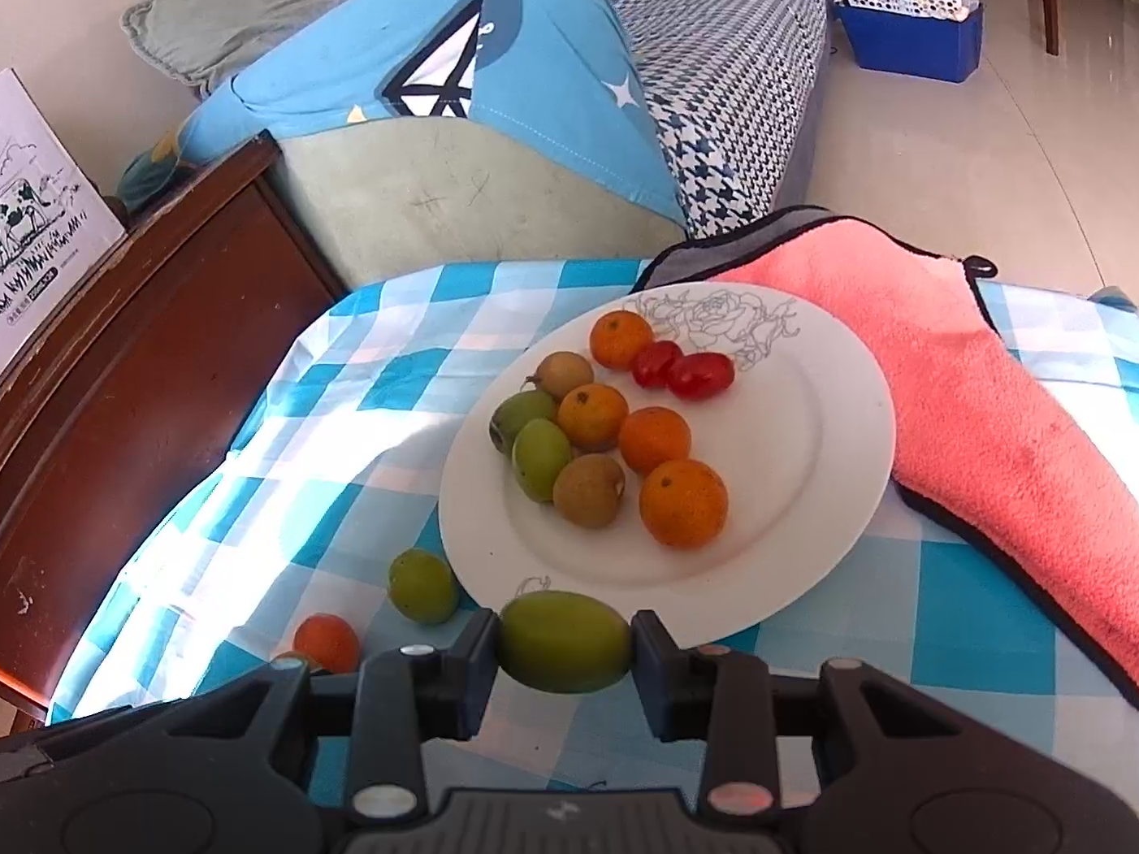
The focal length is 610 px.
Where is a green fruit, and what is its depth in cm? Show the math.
Location: (565, 642)
Opposite edges: (563, 693), (568, 592)
Span in pixels = sqrt((568 - 563)^2 + (693 - 592)^2) = 101 px
Physical span: about 2.3 cm
Depth = focal length * physical span / span in pixels = 610 * 2.3 / 101 = 13.9 cm
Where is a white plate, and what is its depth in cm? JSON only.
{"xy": [813, 455], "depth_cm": 22.3}
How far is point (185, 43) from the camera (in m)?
0.486
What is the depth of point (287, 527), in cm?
33.8
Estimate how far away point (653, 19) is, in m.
0.731
